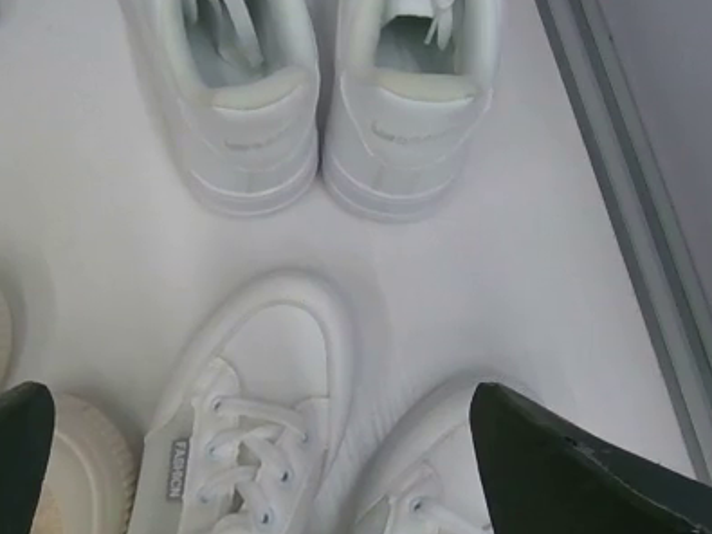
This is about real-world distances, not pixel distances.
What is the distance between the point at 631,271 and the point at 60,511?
316 millimetres

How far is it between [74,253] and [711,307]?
0.345 meters

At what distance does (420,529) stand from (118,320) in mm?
185

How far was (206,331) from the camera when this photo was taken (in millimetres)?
330

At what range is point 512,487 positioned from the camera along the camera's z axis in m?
0.126

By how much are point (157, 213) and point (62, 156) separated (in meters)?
0.064

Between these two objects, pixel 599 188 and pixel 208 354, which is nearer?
pixel 208 354

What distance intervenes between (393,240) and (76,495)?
20.4 centimetres

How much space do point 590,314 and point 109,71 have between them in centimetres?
29.9

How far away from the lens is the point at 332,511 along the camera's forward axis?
1.129 feet

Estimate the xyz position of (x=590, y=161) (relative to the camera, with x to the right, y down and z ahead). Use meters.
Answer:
(0.131, -0.059, 0.418)

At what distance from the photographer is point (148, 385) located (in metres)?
0.352

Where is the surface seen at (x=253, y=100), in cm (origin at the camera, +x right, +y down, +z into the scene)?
(-4.1, -6.6, 28.2)

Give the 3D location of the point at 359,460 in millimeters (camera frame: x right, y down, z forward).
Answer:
(1, 97, 353)

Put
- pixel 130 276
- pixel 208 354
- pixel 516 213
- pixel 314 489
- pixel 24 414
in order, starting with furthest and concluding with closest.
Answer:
pixel 516 213, pixel 130 276, pixel 208 354, pixel 314 489, pixel 24 414

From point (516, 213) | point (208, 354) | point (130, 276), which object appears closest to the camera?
point (208, 354)

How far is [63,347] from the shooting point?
35.2 centimetres

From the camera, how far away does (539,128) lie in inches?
16.37

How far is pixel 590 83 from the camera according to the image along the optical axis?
0.433 m

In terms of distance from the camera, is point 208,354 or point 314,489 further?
point 208,354

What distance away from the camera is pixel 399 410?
0.363m

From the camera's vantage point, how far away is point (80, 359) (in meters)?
0.351

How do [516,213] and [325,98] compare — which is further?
[516,213]
